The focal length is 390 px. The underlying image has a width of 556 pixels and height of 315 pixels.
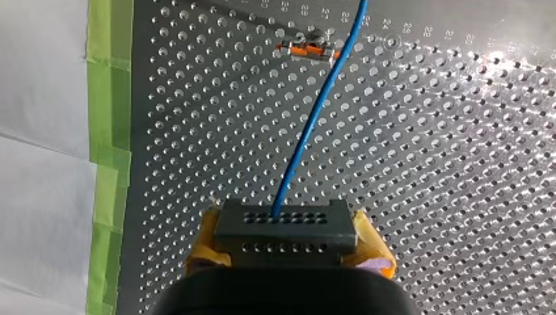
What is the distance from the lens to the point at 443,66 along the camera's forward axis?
388 millimetres

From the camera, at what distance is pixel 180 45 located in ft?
1.358

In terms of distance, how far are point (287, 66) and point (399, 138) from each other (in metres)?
0.140

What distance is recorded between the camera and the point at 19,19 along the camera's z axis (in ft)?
1.405

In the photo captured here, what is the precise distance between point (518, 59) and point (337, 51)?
0.171 metres

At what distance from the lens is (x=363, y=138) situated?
0.423 metres

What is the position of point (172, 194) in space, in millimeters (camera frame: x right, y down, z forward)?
(-130, 32, 478)

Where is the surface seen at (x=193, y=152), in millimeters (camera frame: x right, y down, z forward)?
(-99, -18, 455)

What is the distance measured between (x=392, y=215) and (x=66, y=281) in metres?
0.449

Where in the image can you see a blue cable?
(315,118)

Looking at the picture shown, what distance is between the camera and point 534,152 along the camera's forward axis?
406mm

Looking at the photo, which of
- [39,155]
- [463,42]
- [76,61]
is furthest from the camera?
[39,155]

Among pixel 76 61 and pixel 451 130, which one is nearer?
pixel 451 130

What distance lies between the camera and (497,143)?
0.408 meters

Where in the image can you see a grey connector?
(282, 229)

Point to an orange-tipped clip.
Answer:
(306,50)

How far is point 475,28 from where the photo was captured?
0.373m

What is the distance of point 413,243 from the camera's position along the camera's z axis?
18.05 inches

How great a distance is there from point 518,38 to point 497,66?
0.096 ft

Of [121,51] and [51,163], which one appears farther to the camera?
[51,163]
